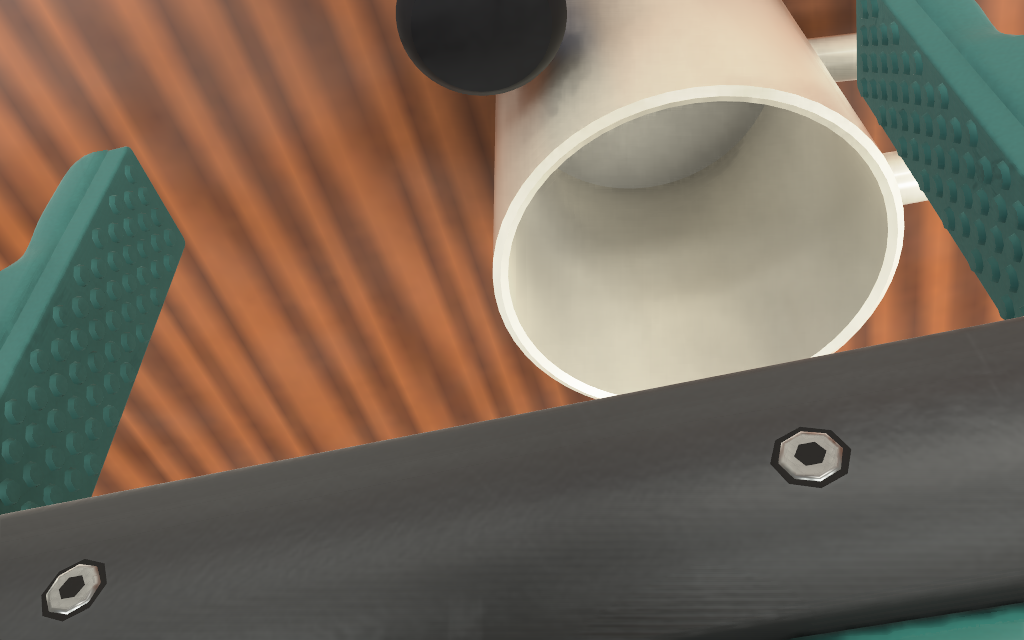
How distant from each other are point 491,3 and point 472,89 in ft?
0.06

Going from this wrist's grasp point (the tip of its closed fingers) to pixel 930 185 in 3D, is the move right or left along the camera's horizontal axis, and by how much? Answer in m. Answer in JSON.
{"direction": "right", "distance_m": 0.056}

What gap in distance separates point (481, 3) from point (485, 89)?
1.7 cm

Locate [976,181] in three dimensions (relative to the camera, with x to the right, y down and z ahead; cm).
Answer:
(5.2, -1.5, 10.7)

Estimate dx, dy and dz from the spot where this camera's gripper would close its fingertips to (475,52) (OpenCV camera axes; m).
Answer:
(-0.003, -0.018, 0.030)

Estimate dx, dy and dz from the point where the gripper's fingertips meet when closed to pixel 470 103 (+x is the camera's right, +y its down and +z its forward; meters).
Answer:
(-0.008, -0.027, 0.112)

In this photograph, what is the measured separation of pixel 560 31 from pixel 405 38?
29mm

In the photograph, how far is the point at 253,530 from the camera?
0.219 feet

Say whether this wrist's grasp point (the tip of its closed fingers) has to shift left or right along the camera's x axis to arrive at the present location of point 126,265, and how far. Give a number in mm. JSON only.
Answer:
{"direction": "left", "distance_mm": 54}

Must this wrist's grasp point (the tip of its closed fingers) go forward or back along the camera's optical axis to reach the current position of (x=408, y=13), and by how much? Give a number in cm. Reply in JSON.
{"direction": "forward", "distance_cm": 2.6}

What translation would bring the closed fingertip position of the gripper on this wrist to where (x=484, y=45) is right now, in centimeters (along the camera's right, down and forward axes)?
(-0.2, -1.9, 2.9)

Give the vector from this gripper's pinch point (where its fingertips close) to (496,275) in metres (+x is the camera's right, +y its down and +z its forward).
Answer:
(0.000, 0.023, 0.039)

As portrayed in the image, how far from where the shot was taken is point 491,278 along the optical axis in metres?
0.30

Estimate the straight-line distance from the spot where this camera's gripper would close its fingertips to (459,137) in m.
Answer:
0.12

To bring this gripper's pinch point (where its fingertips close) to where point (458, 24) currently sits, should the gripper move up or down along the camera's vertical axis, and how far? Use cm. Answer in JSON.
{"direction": "up", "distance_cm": 2.2}

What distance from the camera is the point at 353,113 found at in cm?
26.3

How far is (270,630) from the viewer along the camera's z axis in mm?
60

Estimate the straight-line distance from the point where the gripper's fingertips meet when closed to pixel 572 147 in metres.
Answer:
0.02

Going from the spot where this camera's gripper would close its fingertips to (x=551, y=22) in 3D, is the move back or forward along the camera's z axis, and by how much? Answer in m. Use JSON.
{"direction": "forward", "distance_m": 0.028}

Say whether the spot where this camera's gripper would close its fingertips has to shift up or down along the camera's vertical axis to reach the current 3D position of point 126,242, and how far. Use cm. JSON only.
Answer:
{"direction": "down", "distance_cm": 2.0}
